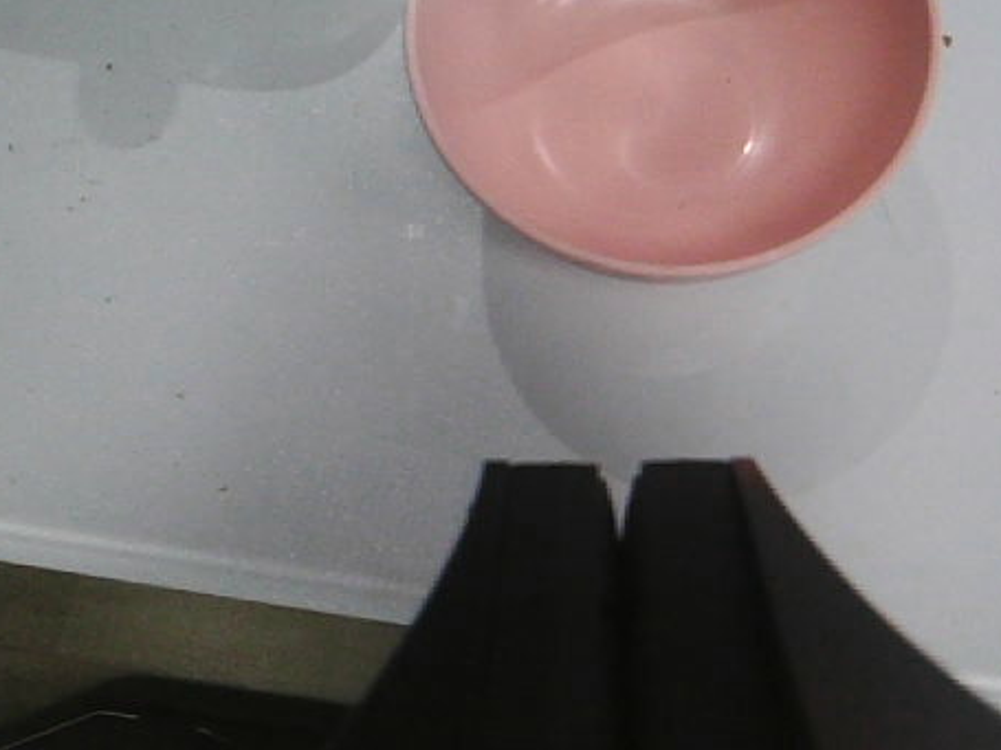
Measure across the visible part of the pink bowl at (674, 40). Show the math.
Actual size ≈ 13.3 cm
Edges: (408, 39), (936, 39)
Size in pixels = 936 - 408 = 528 px
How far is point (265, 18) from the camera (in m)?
0.340
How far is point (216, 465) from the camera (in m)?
0.296
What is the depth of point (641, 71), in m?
0.322
